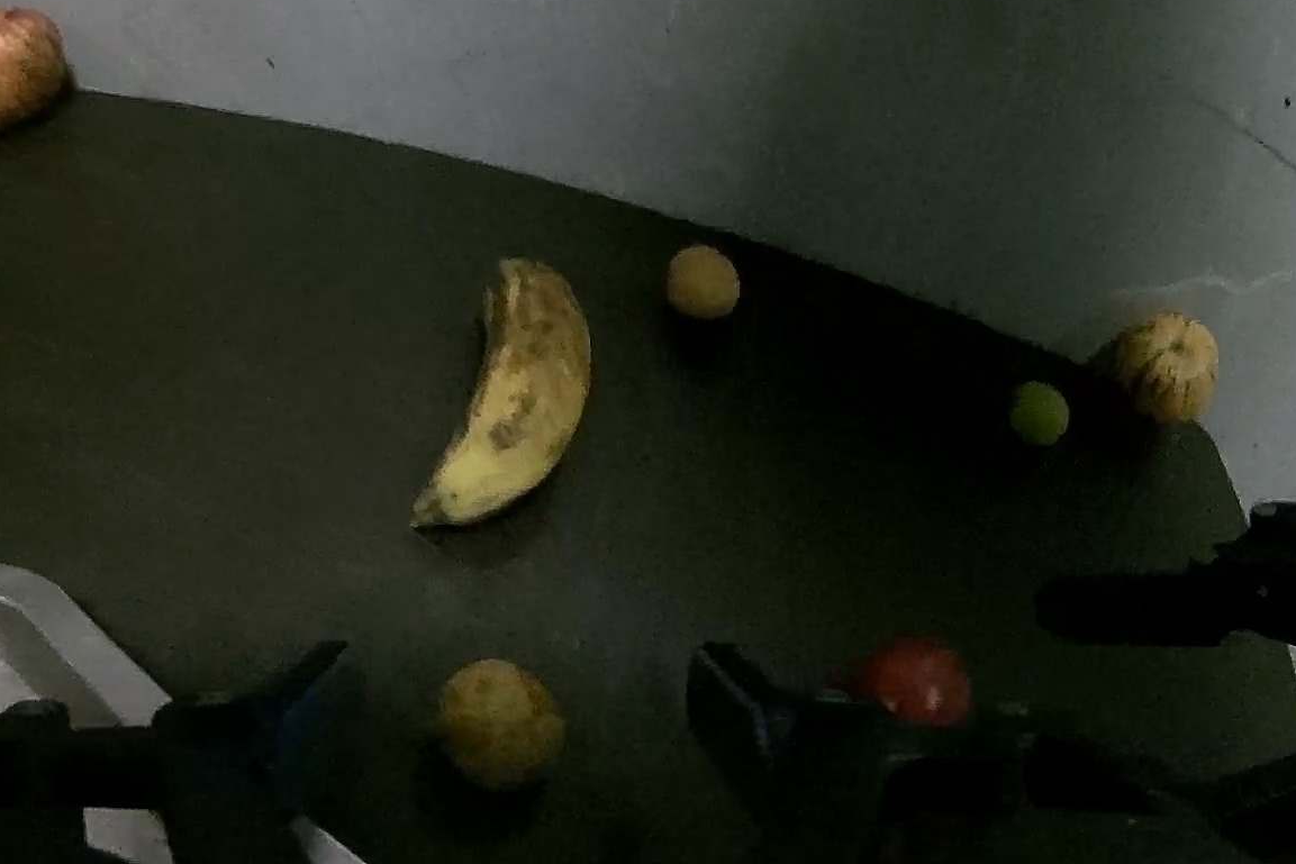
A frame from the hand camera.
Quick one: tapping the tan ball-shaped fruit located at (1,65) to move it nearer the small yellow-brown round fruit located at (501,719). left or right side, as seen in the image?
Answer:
left
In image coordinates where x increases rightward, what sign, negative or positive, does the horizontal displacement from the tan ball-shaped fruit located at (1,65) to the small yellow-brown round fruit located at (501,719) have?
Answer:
positive
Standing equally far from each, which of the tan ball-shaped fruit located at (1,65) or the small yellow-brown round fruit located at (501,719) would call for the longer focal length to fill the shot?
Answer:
the small yellow-brown round fruit
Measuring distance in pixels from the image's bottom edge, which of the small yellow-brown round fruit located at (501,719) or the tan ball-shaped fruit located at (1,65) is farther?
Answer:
the tan ball-shaped fruit
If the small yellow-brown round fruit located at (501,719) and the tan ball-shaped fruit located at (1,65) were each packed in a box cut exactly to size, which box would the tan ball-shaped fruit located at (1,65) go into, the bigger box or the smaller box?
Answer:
the bigger box
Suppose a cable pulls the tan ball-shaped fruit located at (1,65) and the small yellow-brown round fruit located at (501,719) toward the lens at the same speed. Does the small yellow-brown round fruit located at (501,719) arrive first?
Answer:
yes
